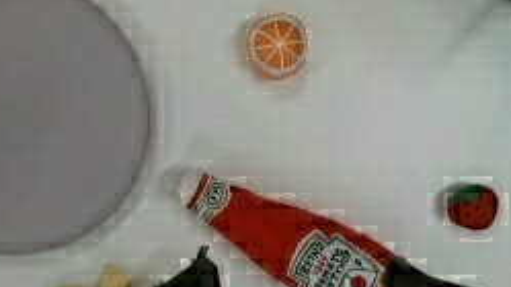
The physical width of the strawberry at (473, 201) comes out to 4.2 centimetres.
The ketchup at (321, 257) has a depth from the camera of 51.5 centimetres.
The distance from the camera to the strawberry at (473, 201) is 55.3 centimetres.
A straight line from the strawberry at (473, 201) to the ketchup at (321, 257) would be 15.1 centimetres long.
